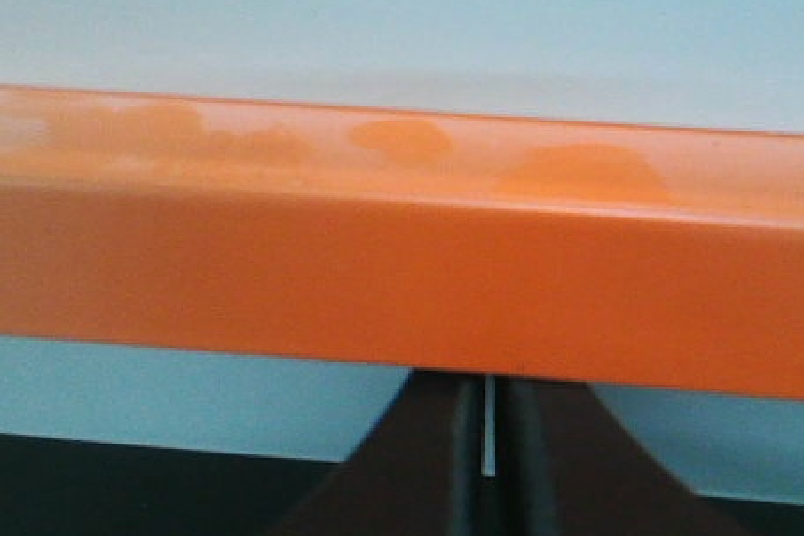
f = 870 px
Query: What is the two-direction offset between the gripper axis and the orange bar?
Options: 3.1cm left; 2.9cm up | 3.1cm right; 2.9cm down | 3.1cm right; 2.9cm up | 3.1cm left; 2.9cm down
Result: 3.1cm right; 2.9cm up
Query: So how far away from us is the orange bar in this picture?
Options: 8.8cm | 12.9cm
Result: 8.8cm
